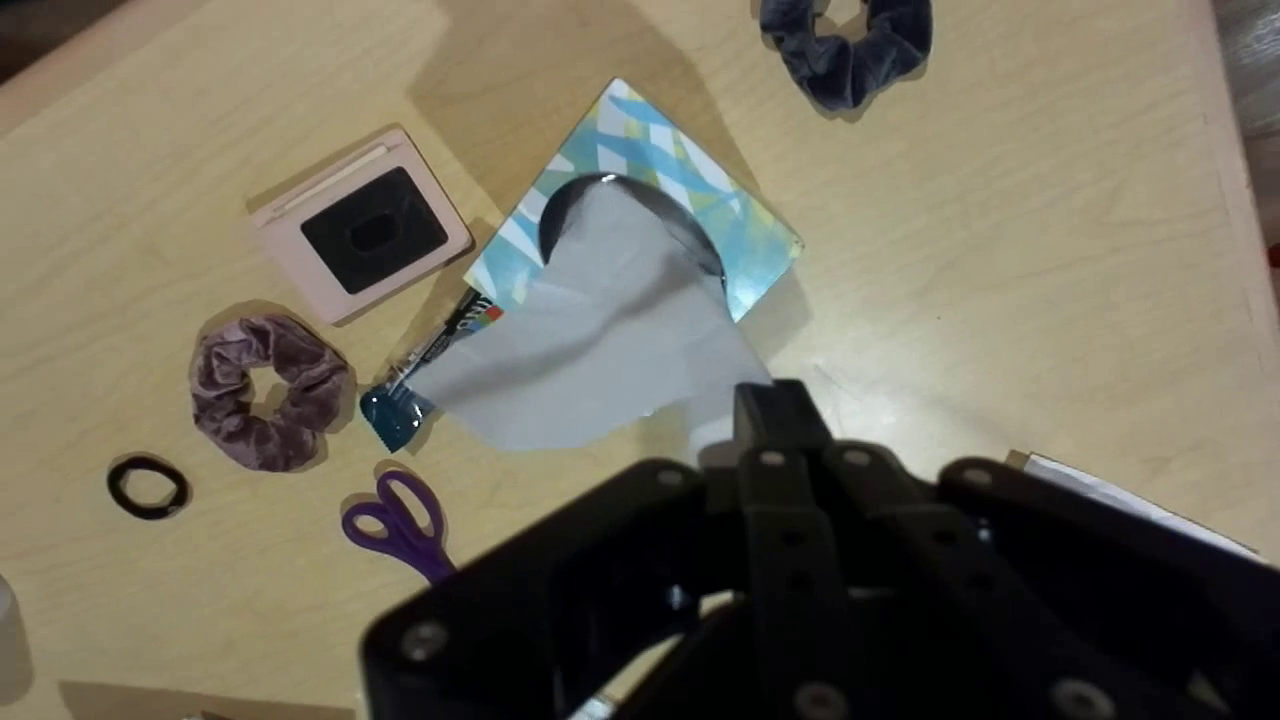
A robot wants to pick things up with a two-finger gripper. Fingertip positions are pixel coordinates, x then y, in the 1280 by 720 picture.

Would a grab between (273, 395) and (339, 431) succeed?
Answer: Yes

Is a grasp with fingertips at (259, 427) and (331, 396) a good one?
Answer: No

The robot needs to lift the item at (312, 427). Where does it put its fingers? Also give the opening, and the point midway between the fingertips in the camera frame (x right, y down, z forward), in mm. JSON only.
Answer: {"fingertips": [[270, 388], [338, 453]], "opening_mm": 62, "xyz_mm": [-230, 41, 498]}

